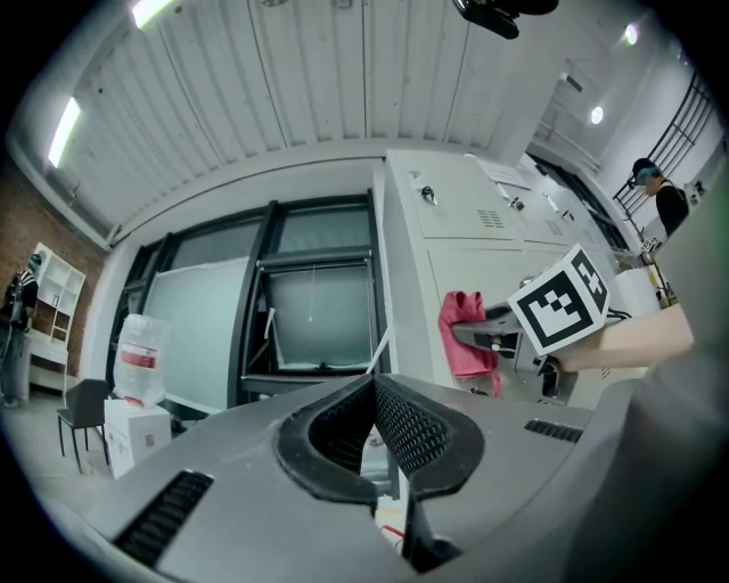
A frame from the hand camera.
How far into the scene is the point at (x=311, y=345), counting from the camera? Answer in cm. 118.9
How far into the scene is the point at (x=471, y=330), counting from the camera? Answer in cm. 20.6
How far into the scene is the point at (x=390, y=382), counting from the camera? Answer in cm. 9.6
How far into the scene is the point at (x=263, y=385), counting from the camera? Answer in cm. 84.0
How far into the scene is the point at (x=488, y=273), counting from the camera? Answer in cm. 31.6
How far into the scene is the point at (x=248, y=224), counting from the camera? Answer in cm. 152.7
